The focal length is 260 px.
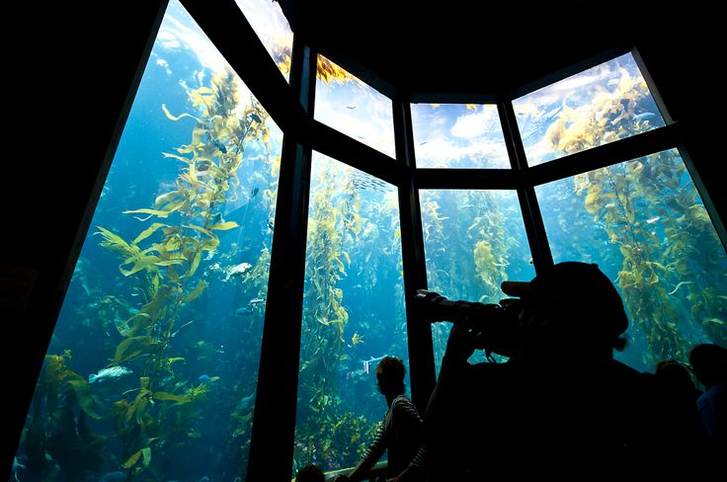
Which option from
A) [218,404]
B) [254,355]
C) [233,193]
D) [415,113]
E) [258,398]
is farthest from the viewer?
[415,113]

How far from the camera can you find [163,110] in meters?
1.63

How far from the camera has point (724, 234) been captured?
5.79 ft

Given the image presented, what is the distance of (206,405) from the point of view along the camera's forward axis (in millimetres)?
2154

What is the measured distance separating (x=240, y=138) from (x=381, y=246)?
420 cm

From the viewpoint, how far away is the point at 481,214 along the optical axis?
388cm

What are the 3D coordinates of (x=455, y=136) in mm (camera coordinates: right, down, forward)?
(934, -1054, 2646)

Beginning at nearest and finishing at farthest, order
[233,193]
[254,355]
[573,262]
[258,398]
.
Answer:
[573,262], [258,398], [254,355], [233,193]

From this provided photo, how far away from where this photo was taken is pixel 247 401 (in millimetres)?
1536

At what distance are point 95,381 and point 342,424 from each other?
2.64m

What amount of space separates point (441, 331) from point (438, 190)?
95.6 inches

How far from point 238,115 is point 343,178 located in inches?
43.1

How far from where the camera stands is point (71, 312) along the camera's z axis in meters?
1.31

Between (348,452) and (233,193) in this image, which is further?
(348,452)

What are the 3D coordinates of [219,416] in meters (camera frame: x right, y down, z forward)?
(-1.20, 1.47, 2.19)

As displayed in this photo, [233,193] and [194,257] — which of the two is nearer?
[194,257]

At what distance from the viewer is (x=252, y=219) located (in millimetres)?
2369

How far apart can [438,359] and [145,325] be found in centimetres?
195

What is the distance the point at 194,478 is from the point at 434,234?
3.33 m

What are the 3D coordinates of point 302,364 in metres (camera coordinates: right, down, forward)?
(-0.55, 1.12, 2.36)

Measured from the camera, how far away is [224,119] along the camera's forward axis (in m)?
1.62

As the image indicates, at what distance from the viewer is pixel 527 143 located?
2.43m

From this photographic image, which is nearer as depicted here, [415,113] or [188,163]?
[188,163]
